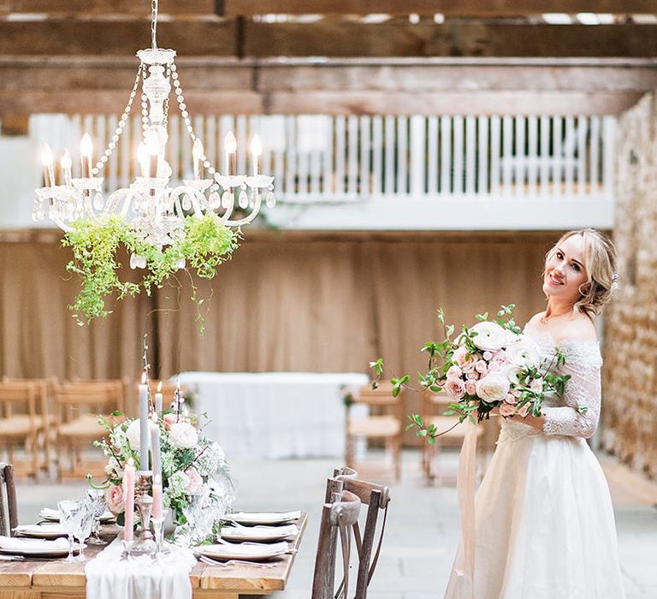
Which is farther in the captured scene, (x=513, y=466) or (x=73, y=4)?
(x=73, y=4)

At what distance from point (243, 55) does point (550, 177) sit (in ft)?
27.6

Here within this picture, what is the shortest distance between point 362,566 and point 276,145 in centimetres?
1548

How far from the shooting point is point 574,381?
6801 millimetres

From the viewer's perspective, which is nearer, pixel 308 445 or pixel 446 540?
pixel 446 540

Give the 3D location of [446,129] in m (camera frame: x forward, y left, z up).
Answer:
(20.92, -1.40, 2.02)

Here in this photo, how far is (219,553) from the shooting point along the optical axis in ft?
19.3

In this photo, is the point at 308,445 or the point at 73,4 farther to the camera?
the point at 308,445

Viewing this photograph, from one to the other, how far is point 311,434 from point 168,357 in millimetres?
3362

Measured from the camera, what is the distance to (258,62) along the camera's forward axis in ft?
52.0

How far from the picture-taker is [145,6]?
38.2 feet

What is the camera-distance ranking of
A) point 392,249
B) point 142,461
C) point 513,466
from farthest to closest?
point 392,249 → point 513,466 → point 142,461

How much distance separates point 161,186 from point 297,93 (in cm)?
975

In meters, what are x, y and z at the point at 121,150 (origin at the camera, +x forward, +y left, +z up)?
(21.15, 2.49, 1.80)

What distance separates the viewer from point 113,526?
6.82 metres

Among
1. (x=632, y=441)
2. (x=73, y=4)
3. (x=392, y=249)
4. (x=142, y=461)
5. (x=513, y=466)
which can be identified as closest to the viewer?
(x=142, y=461)

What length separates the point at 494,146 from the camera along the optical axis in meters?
20.6

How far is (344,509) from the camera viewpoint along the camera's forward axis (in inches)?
218

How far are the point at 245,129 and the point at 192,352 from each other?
2928 millimetres

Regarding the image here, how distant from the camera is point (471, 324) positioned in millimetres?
21920

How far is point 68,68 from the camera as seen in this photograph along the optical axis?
15.6 m

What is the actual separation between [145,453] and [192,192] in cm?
155

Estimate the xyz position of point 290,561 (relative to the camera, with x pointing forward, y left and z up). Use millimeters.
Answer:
(5912, 128, -882)
